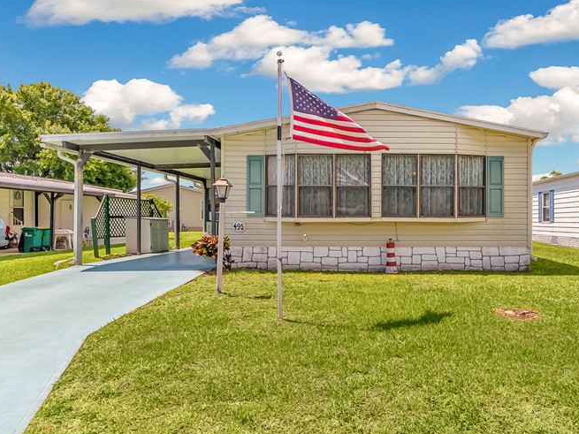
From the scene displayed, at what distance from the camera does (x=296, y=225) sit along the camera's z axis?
36.4ft

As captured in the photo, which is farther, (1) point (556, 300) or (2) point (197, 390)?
(1) point (556, 300)

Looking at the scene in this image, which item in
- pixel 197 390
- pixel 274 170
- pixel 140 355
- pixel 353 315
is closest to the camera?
pixel 197 390

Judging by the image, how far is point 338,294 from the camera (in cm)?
772

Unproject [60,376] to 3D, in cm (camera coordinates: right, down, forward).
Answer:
(-205, 146, 475)

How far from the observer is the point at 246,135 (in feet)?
36.9

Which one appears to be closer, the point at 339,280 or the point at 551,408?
the point at 551,408

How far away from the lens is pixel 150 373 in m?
4.57

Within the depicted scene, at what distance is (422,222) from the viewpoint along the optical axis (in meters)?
10.4

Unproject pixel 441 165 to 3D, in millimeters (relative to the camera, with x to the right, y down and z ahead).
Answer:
(3454, -1162, 10501)

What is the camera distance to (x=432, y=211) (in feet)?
34.4

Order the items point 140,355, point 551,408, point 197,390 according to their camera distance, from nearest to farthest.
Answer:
point 551,408
point 197,390
point 140,355

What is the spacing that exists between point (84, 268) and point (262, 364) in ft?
27.1

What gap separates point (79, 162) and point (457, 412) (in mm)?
11403

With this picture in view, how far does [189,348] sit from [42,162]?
1174 inches

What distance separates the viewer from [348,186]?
10737mm

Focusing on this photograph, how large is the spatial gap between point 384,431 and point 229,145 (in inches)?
351

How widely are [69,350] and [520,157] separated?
951cm

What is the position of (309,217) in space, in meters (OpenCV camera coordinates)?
(0.50, 0.00, 10.82)

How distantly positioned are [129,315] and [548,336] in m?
5.29

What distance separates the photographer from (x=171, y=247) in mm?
18648

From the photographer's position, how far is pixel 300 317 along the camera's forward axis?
6301 mm

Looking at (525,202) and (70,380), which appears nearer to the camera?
(70,380)
